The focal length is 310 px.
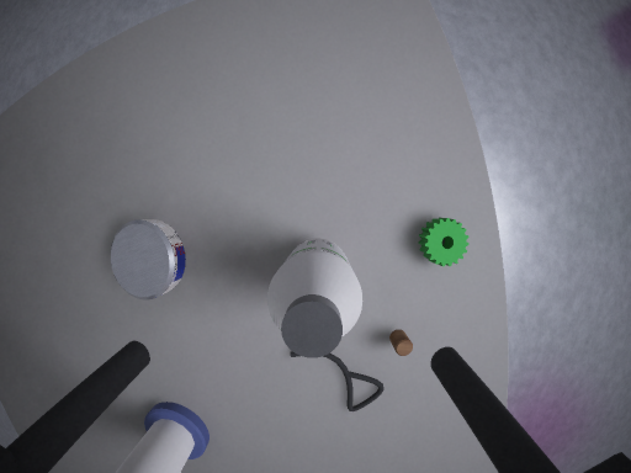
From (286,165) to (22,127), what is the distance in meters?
0.437

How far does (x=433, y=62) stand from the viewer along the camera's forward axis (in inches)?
11.76

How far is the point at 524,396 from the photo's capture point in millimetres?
1152

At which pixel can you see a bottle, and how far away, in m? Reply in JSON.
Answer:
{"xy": [314, 313], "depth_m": 0.147}

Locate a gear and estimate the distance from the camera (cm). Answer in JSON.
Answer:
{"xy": [451, 242], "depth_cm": 29.5}

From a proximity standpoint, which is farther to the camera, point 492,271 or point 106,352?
point 106,352

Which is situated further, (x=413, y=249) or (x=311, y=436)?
(x=311, y=436)

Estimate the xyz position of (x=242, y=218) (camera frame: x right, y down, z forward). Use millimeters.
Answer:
(-76, -18, 317)

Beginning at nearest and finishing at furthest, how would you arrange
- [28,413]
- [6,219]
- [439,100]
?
[439,100] → [6,219] → [28,413]

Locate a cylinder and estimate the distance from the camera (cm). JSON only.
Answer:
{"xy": [401, 343], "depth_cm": 29.0}

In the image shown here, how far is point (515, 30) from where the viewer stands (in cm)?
102.4

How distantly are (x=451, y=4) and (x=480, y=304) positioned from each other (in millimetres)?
1377

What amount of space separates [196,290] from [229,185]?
120mm

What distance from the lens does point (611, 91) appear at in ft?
3.349

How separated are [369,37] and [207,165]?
0.750 feet

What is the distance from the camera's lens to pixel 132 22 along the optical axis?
3.491ft

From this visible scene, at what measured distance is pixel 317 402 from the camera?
0.331 metres

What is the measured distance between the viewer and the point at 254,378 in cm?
33.0

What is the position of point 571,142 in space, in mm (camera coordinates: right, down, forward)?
(1174, -433, 1058)

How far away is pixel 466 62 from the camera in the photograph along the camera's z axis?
3.444 ft

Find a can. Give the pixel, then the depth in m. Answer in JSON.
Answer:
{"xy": [147, 258], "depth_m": 0.287}
